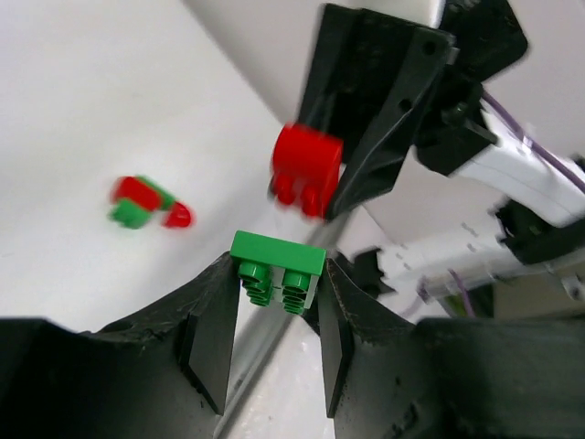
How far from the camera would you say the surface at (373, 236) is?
908 millimeters
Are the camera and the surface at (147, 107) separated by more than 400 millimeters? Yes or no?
Yes
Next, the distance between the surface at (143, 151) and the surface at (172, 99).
144 millimeters
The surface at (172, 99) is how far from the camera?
657 millimeters
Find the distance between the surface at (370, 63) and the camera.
230 millimeters
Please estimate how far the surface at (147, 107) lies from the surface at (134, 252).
267 millimeters
